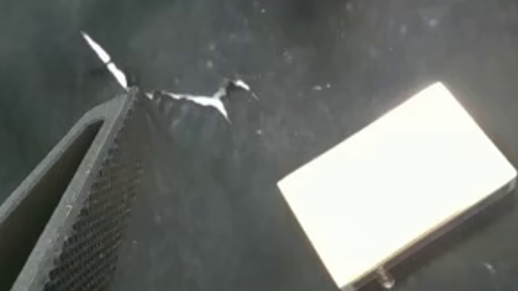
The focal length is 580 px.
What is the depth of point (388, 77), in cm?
32.1
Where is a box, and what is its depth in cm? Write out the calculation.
Pixel: (399, 188)
Opposite edges: (313, 246), (486, 136)
Apparent size = √((486 − 313)² + (246 − 136)²) = 205 px
Real size ≈ 9.7 cm
Distance from the camera = focal length × real size ÷ apparent size = 580 × 9.7 ÷ 205 = 27.4 cm
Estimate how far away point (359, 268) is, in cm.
26.1
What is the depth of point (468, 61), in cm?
31.3
